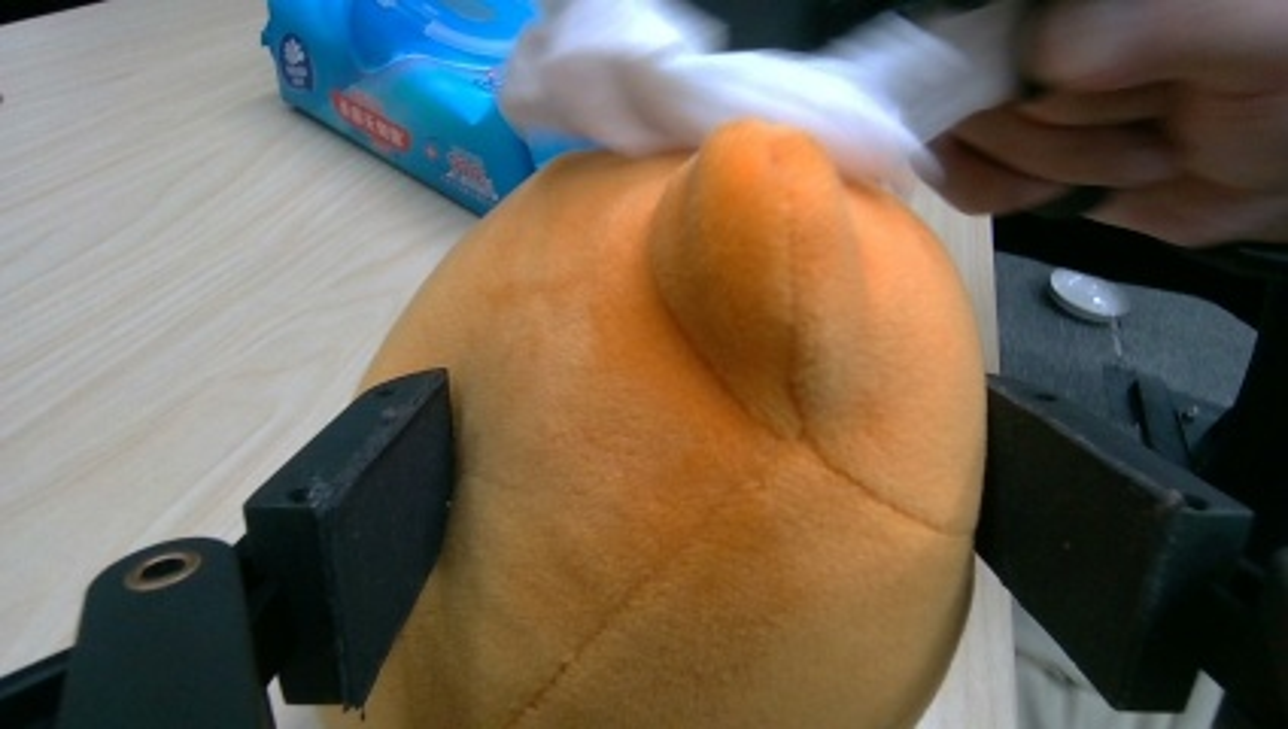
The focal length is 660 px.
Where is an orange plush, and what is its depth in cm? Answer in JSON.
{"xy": [694, 323], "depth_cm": 7.2}
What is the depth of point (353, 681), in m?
0.065
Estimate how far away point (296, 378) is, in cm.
22.2
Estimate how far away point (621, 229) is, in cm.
8.0
